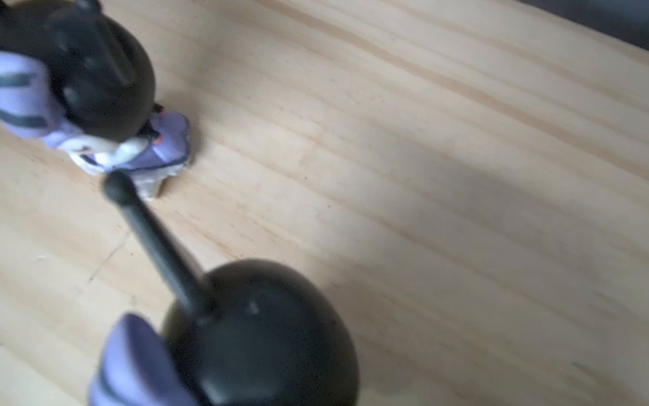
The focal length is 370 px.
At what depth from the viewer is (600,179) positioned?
11.2 centimetres

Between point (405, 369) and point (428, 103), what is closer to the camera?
point (405, 369)

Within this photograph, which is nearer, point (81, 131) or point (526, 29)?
point (81, 131)

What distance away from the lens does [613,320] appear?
0.097m

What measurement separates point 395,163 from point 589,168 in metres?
0.063

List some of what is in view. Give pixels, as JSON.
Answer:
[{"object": "black-hooded figurine", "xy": [263, 351]}]

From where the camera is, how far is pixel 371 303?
107 millimetres

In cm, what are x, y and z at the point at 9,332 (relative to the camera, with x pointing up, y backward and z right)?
(-3.6, -11.7, -9.0)

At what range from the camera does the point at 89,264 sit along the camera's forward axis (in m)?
0.122

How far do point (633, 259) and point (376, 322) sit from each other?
0.259 feet

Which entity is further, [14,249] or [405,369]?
[14,249]

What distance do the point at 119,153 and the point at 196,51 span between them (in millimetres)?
52

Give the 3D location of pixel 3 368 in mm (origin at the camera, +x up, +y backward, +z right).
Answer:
(-44, -114, -90)

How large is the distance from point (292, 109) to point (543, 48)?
9.3 cm

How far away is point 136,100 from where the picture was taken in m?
0.101

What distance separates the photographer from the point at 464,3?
14.1 centimetres

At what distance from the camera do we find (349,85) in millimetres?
134

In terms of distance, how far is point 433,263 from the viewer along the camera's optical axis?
0.109m
